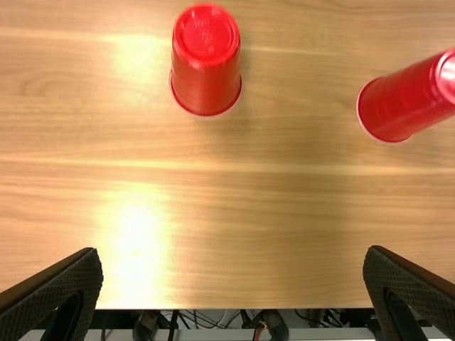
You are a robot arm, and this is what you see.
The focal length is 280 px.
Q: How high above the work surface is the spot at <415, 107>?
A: about 3.2in
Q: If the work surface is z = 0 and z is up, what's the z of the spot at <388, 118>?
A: about 1.7in
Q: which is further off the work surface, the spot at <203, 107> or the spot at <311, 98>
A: the spot at <203, 107>
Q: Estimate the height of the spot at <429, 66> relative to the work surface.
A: about 4.2in
